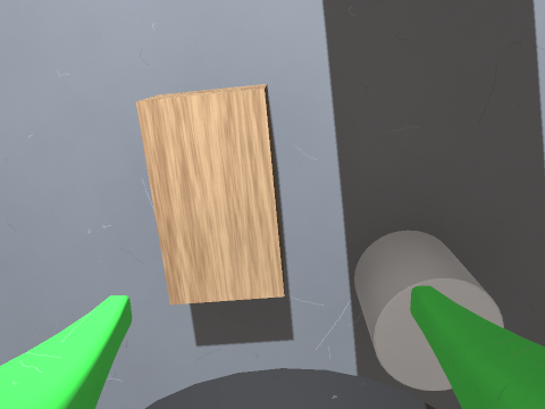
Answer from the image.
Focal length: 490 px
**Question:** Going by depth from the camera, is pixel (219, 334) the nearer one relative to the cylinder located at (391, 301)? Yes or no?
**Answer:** no

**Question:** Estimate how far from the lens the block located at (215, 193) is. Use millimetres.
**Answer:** 176 mm

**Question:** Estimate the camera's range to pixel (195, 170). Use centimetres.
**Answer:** 17.4 cm

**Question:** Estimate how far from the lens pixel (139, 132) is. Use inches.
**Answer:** 8.0 in

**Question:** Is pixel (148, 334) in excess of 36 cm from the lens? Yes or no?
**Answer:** no

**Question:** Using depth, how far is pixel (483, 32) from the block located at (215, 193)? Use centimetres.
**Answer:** 12.0 cm

